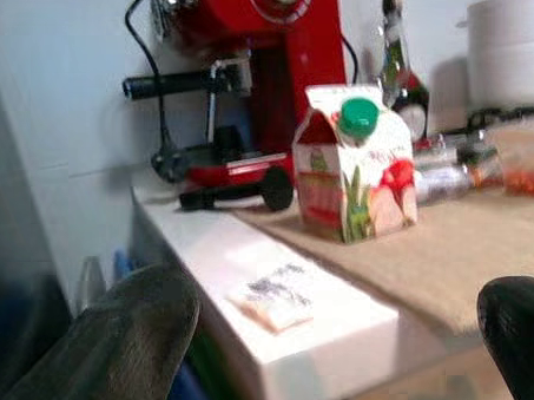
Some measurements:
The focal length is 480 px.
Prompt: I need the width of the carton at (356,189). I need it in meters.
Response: The carton at (356,189) measures 0.088 m across.

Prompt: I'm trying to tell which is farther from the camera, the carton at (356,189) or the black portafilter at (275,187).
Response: Between the carton at (356,189) and the black portafilter at (275,187), the object deeper in the scene is the black portafilter.

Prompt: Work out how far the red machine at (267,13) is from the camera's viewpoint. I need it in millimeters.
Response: The red machine at (267,13) lies at roughly 533 mm from the camera.

